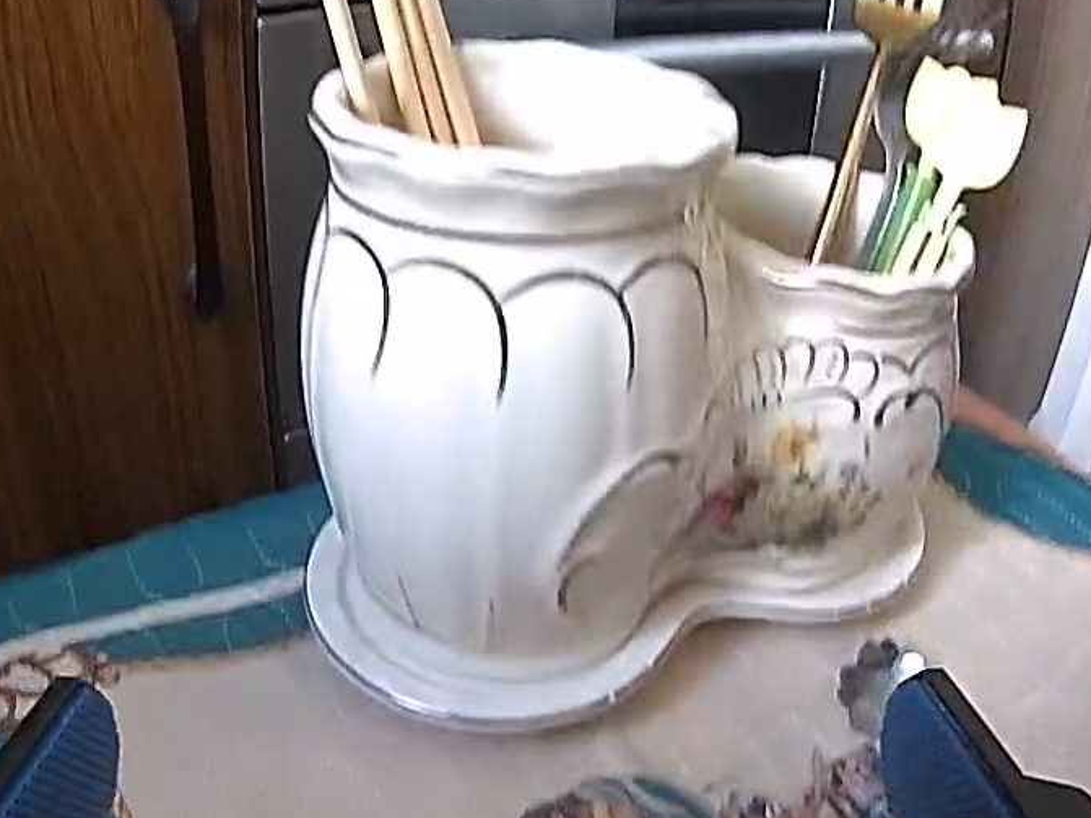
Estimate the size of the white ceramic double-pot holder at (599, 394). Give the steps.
Real span ≈ 15.0 cm
Opposite edges: (619, 699), (646, 62)
Span in pixels = √((646 − 619)² + (699 − 62)²) = 638 px
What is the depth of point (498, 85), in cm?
22.6
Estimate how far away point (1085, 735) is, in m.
0.243
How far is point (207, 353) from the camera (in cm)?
45.4
